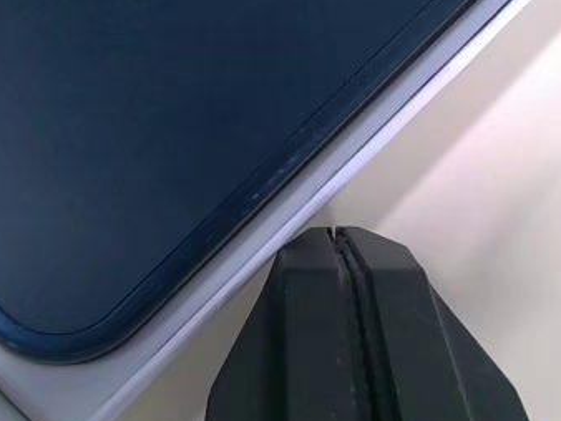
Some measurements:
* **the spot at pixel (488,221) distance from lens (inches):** 4.5
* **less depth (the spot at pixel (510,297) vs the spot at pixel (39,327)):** spot at pixel (39,327)
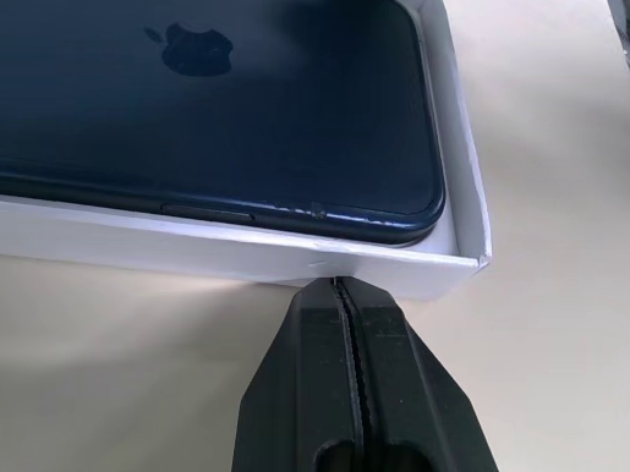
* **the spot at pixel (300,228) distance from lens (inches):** 4.0
